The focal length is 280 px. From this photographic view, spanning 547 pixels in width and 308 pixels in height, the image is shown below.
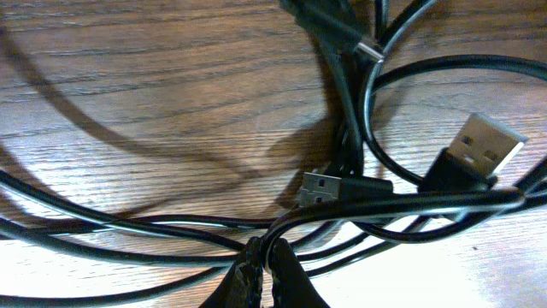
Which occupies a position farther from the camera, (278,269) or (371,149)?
(371,149)

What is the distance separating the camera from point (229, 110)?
91 mm

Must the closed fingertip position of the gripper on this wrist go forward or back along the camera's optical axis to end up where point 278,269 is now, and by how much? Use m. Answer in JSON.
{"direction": "back", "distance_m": 0.022}

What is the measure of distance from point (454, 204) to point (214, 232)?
0.278 feet

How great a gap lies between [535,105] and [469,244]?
7.8 cm

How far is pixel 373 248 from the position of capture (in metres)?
0.132

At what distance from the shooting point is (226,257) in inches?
4.57

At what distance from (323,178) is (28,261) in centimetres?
11.5

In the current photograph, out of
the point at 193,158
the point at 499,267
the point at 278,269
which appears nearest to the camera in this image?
the point at 278,269

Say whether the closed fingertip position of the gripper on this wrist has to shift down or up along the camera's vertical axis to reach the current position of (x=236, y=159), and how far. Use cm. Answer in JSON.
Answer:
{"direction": "up", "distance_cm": 3.2}

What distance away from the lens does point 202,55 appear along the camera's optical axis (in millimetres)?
82

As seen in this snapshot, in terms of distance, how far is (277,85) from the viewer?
9.0 centimetres

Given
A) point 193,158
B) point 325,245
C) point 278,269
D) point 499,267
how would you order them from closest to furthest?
point 278,269 < point 193,158 < point 325,245 < point 499,267

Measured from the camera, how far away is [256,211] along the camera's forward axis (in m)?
0.112

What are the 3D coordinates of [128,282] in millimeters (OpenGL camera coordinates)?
(-62, -55, -118)

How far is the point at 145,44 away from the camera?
0.078m

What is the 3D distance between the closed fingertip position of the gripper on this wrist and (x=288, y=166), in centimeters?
3.1

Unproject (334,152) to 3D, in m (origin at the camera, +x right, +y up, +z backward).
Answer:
(0.023, 0.001, -0.105)

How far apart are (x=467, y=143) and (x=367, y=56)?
0.042 meters

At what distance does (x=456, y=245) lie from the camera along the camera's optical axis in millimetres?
148

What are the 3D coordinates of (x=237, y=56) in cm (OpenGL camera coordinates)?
(-1.1, 2.9, -8.4)

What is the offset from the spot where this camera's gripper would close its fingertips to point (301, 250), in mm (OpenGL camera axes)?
(13, -10, -30)

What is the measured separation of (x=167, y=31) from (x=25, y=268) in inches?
4.15

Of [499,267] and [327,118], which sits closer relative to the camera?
[327,118]

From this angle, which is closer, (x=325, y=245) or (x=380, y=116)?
(x=380, y=116)

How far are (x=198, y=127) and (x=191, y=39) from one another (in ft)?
0.088

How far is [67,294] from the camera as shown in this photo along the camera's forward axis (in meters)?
0.115
